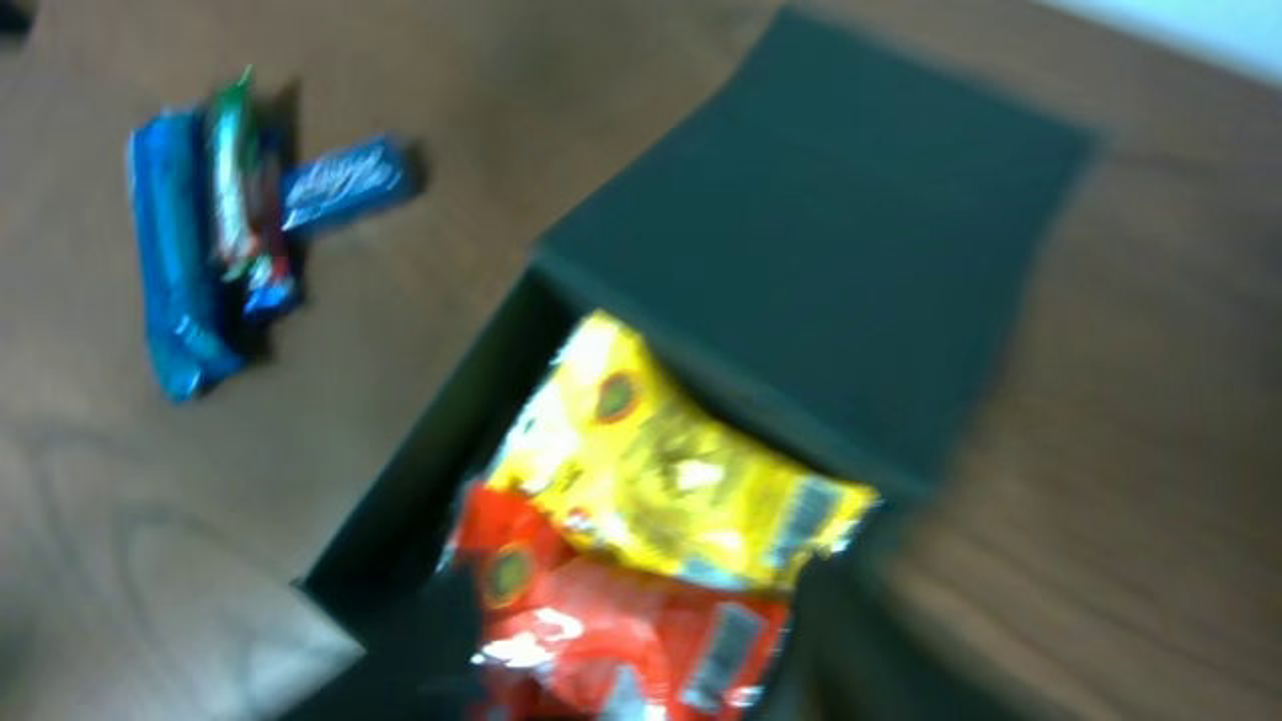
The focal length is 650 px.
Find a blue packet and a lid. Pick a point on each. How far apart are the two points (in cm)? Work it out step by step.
Blue packet: pixel (193, 357), depth ≈ 38.2 cm
Lid: pixel (808, 243), depth ≈ 32.3 cm
Difference in the image plane ≈ 35.2 cm
Depth difference = 38.2 - 32.3 = 5.9 cm
Total distance = √(difference in the image plane² + depth difference²) = √(35.2² + 5.9²) = 35.7 cm
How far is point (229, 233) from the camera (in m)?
0.391
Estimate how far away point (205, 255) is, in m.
0.393
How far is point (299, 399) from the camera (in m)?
0.391
